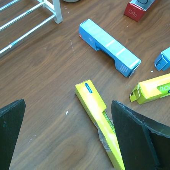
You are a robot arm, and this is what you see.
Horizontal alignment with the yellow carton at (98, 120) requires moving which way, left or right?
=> right
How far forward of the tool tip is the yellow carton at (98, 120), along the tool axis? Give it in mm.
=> roughly 34mm
